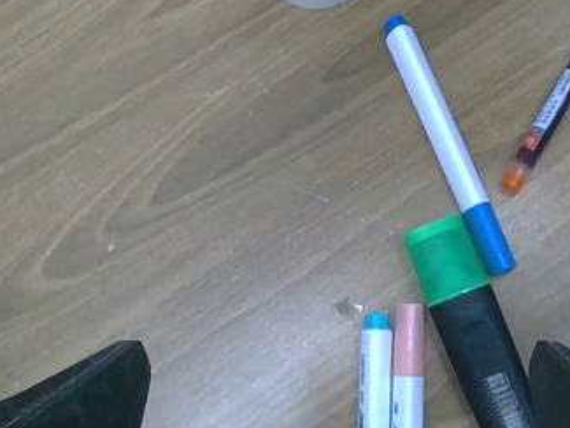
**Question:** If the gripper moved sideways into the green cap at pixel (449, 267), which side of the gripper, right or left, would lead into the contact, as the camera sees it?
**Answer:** right

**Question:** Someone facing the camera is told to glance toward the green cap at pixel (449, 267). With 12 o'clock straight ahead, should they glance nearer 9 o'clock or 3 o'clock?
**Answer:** 9 o'clock

